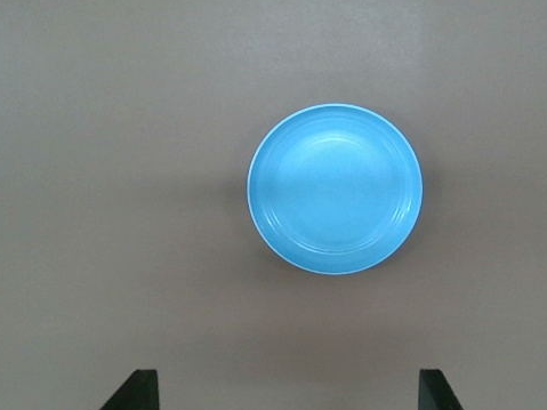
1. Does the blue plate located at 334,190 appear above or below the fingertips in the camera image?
above
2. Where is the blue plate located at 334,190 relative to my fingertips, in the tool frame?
1.1 inches to the right, 2.2 inches up, 14.1 inches forward
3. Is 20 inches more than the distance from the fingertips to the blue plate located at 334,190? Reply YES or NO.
YES
